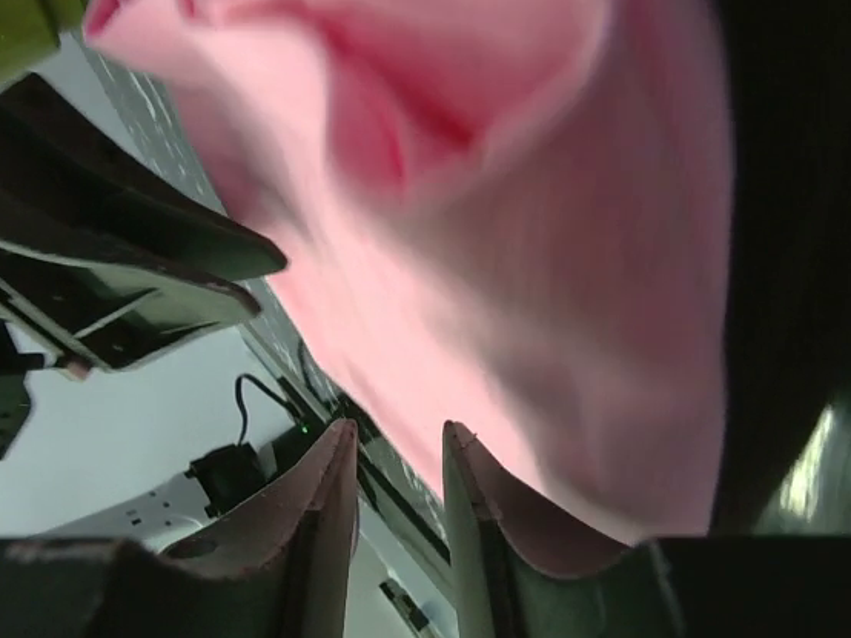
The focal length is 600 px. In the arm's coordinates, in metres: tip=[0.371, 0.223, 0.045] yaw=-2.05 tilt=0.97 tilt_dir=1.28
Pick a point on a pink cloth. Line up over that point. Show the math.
Pink cloth: at (483, 159)
Spot straight below the gripper: (499, 361)
Offset right in the picture ≈ -0.015 m
Offset up in the picture ≈ 0.057 m
Picture right, in the arm's axes = (cos(yaw), sin(yaw)) = (cos(-2.05), sin(-2.05)) = (-0.461, -0.887)
Picture up, in the arm's axes = (-sin(yaw), cos(yaw)) = (0.887, -0.461)
Move = offset right * picture right + offset up * picture up = -0.015 * (-0.461, -0.887) + 0.057 * (0.887, -0.461) = (0.057, -0.013) m
Target = tip + move = (0.371, 0.223) + (0.057, -0.013) = (0.428, 0.210) m
Distance to move = sqrt(0.057^2 + (-0.013)^2) = 0.058 m
Lined up to begin with (within 0.02 m)? 0.058 >= 0.02, so no
